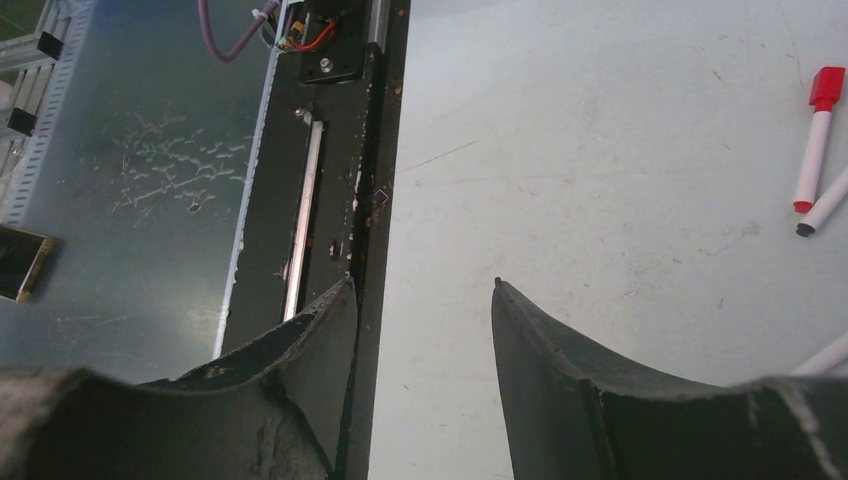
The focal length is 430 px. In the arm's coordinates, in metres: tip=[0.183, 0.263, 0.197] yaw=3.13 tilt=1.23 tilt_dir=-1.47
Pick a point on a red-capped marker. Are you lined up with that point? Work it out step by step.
Red-capped marker: pixel (825, 94)
Spot straight below the gripper: (499, 339)
Offset right in the picture: about 0.229 m
Offset up in the picture: about 0.155 m
Picture right, in the arm's axes = (cos(yaw), sin(yaw)) = (cos(3.13), sin(3.13)) = (-1.000, 0.012)
Picture up, in the arm's axes = (-sin(yaw), cos(yaw)) = (-0.012, -1.000)
Move = offset right * picture right + offset up * picture up = 0.229 * (-1.000, 0.012) + 0.155 * (-0.012, -1.000) = (-0.231, -0.152) m
Goal = tip + move = (0.183, 0.263) + (-0.231, -0.152) = (-0.048, 0.111) m
Distance to move = sqrt((-0.231)^2 + (-0.152)^2) = 0.277 m
Lined up (within 0.02 m)? 0.277 >= 0.02, so no
